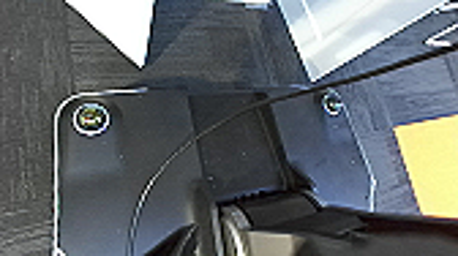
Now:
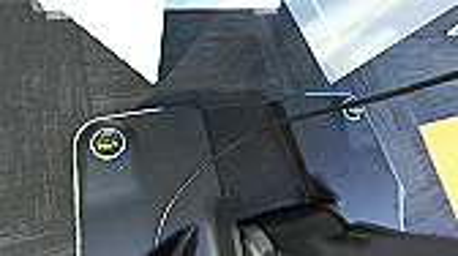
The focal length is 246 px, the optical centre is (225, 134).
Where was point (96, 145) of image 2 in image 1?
[79, 120]
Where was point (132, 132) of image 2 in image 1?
[116, 110]
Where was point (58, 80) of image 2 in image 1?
[40, 56]
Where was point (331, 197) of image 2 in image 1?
[306, 183]
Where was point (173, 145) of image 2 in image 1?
[157, 126]
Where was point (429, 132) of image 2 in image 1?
[403, 134]
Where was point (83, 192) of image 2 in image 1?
[63, 166]
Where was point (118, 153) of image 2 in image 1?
[102, 129]
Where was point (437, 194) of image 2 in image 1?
[406, 192]
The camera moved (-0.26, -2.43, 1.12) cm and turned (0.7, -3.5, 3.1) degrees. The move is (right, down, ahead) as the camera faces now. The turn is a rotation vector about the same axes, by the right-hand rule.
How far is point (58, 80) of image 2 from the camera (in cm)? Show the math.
Same point in image 1: (40, 56)
Lens distortion: small
With the camera's turn undone = (40, 56) rotated by (-0.7, 3.5, -3.1) degrees = (59, 72)
Shift in y = 72 - 80 = -8 px, too small to triangulate
Depth by eye: about 65.8 cm
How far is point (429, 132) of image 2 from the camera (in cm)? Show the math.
Same point in image 1: (403, 134)
Lens distortion: small
With the camera's turn undone = (403, 134) rotated by (-0.7, 3.5, -3.1) degrees = (427, 127)
Shift in y = 127 - 132 = -5 px, too small to triangulate
Depth by eye: about 104.5 cm
